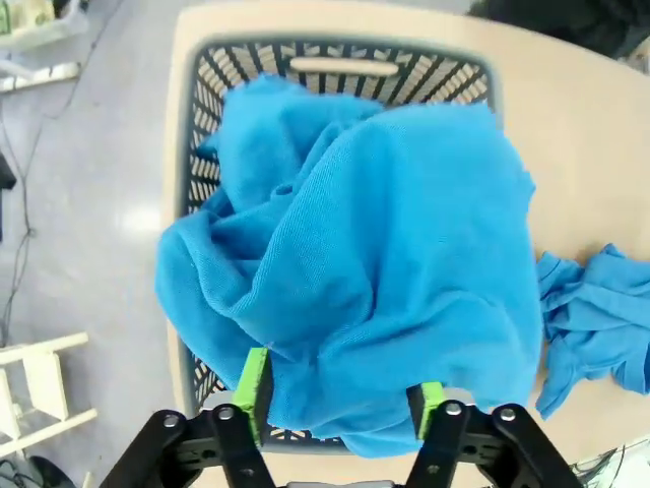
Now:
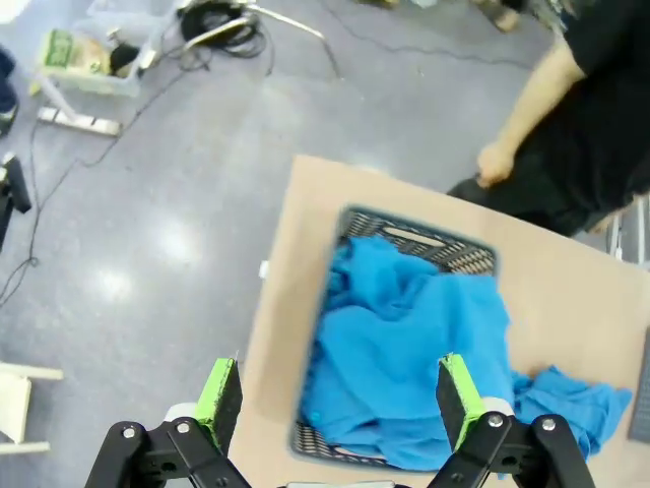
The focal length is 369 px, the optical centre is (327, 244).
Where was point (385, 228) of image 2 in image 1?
[291, 62]
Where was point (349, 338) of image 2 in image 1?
[166, 281]
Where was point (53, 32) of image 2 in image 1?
out of view
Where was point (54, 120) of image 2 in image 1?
[14, 87]
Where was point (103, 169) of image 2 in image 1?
[71, 115]
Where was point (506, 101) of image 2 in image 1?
out of view
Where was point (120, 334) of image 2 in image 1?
[128, 276]
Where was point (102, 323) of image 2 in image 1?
[109, 270]
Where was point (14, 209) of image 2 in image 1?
[3, 190]
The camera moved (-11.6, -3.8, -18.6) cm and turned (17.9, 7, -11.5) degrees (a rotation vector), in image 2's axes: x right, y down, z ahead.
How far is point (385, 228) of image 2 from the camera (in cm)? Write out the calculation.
Match in image 1: (291, 62)
Lens distortion: too large to triangulate
Depth by eye ≈ 46.6 cm
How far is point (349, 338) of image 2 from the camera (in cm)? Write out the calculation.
Match in image 1: (166, 281)
Lens distortion: too large to triangulate
Depth by eye ≈ 32.1 cm
